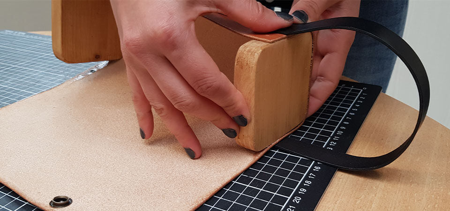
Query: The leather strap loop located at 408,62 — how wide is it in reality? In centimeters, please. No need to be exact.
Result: Probably around 11cm.
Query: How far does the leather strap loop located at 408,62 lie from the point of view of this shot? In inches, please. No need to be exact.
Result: About 18in from the camera.
